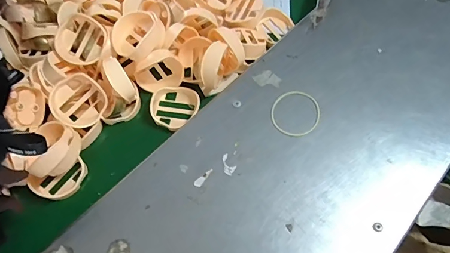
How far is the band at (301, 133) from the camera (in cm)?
38.7
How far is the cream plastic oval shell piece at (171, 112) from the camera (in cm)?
41.0
